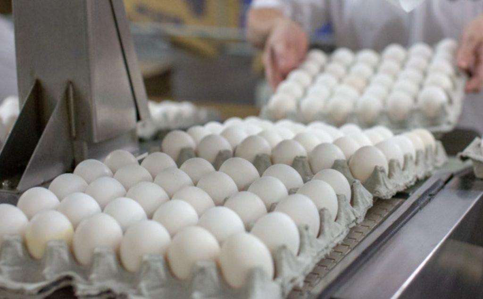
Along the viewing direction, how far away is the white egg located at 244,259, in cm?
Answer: I'd say 82.7 centimeters.
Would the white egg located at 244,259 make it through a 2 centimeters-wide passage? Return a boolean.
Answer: False
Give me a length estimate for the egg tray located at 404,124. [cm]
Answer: close to 27.7 centimeters
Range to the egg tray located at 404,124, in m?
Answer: Roughly 1.272 meters.
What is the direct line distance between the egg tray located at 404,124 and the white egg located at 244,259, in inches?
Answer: It comes to 20.3 inches.
